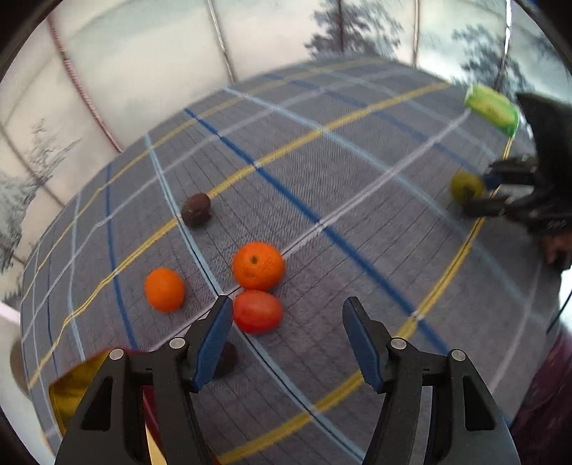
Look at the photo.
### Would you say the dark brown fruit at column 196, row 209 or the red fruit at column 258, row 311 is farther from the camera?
The dark brown fruit is more distant.

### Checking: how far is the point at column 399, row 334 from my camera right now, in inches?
5.3 inches, roughly.

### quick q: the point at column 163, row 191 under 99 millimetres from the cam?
no

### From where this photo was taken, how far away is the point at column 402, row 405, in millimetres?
Approximately 42 millimetres.

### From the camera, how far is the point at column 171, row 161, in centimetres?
Maybe 27.8 centimetres.

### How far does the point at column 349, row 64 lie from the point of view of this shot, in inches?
Its depth is about 16.5 inches.

